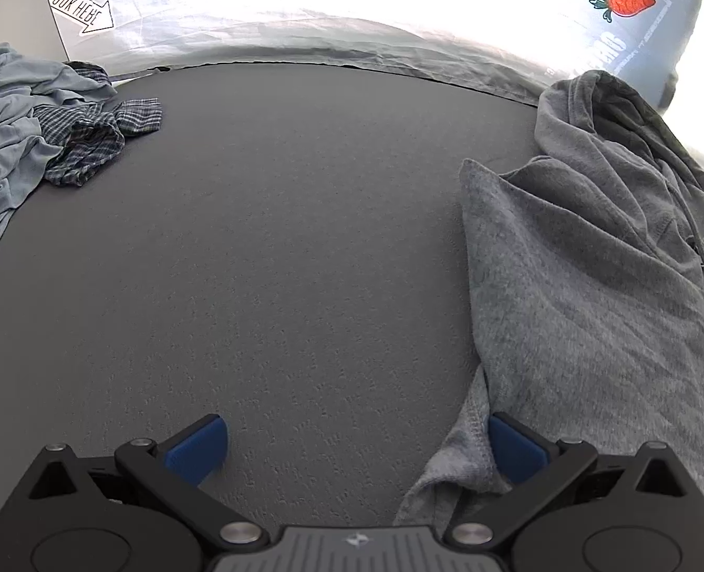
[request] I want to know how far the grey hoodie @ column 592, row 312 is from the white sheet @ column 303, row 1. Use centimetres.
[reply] 49.3 cm
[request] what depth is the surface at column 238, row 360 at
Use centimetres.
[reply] 17.0 cm
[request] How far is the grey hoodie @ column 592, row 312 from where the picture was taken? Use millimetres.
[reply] 175 mm
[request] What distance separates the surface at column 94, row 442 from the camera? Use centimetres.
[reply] 14.0 cm
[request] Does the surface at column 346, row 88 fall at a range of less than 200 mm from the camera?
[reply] no
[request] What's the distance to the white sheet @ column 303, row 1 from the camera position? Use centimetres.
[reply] 41.5 cm
